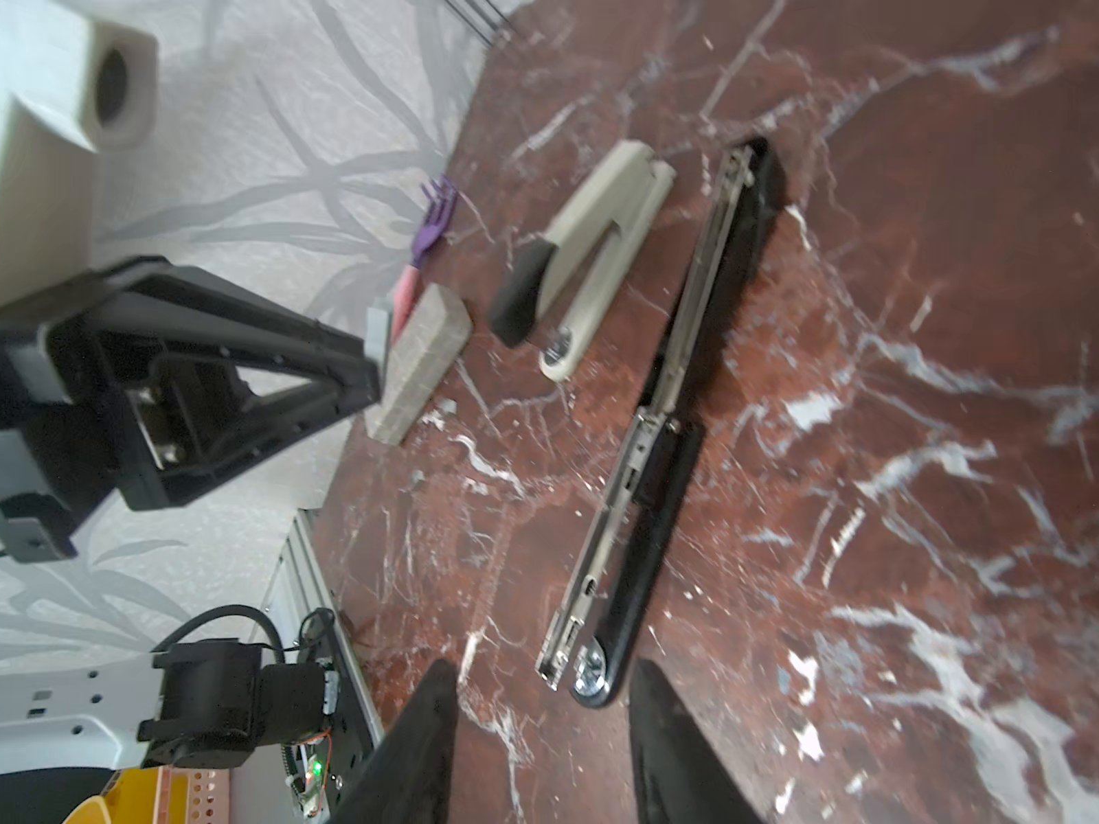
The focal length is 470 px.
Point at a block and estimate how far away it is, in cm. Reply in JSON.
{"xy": [437, 330], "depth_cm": 44.1}
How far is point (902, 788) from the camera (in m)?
0.16
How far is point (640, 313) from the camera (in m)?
0.30
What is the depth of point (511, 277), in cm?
30.2
